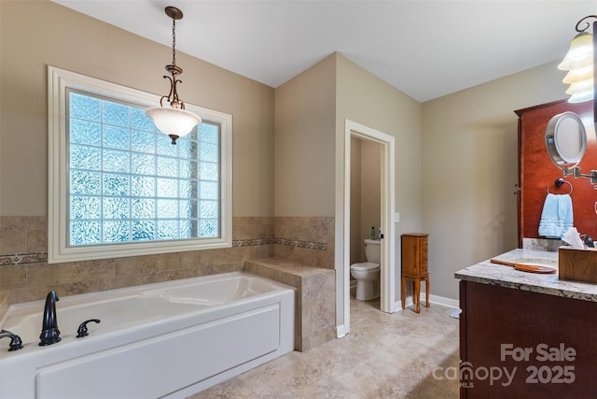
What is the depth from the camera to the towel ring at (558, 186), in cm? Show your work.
Edge pixels: (547, 186), (573, 189)
Real span across the line of sight ≈ 21.6 cm
Apparent span = sqrt((573 - 547)^2 + (189 - 186)^2) = 26 px
Focal length ≈ 260 px
Distance from the camera = focal length * real span / apparent span = 260 * 21.6 / 26 = 216.0 cm
